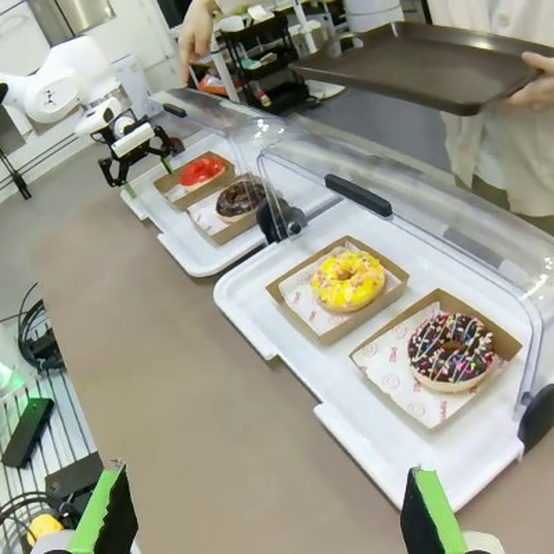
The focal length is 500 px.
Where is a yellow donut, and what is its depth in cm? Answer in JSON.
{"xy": [349, 280], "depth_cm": 61.6}
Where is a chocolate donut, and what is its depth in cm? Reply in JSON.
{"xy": [230, 200], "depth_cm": 84.9}
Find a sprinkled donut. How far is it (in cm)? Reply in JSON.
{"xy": [452, 345], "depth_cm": 49.4}
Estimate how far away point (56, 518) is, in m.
0.731
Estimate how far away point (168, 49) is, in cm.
370.1
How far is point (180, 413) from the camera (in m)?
0.617
